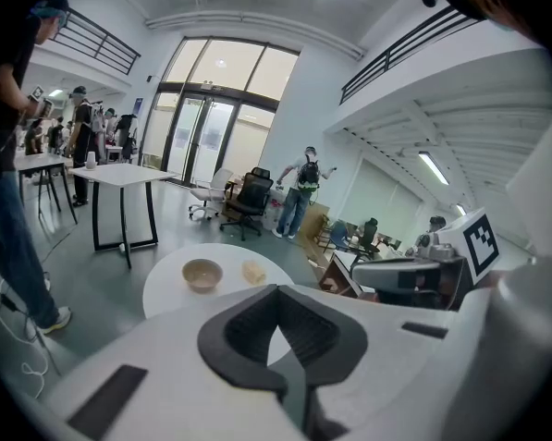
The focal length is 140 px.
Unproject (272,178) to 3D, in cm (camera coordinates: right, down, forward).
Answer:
(-8.6, -95.7, 310.0)

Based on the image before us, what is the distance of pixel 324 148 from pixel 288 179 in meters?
1.14

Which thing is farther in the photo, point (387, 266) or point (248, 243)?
point (248, 243)

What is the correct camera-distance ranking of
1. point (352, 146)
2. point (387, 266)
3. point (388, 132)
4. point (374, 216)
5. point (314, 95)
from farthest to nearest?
1. point (374, 216)
2. point (352, 146)
3. point (314, 95)
4. point (388, 132)
5. point (387, 266)

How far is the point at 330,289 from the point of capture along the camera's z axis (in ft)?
5.02

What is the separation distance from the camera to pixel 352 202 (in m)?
3.54

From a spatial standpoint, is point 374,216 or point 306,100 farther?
point 374,216

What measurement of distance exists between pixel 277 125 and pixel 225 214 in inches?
89.22

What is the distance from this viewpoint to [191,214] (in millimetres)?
2036

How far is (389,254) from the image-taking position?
3.83 meters

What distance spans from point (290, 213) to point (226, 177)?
124.4 cm

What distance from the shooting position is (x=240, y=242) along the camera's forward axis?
1894 millimetres

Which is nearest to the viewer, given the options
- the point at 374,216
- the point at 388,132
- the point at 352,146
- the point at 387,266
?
the point at 387,266

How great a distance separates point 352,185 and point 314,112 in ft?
6.78

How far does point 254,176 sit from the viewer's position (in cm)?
234.8

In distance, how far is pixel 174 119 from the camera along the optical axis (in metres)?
2.48

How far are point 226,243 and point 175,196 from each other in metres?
1.80

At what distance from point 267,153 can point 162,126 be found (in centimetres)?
288.0

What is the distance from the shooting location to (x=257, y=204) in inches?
91.83

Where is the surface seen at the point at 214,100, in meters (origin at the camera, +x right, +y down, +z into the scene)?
(-1.505, -2.907, 2.549)

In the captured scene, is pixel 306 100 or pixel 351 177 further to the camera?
pixel 351 177

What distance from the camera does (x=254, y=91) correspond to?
8.461 feet

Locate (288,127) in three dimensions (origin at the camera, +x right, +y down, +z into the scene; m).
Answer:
(0.289, -2.097, 2.750)
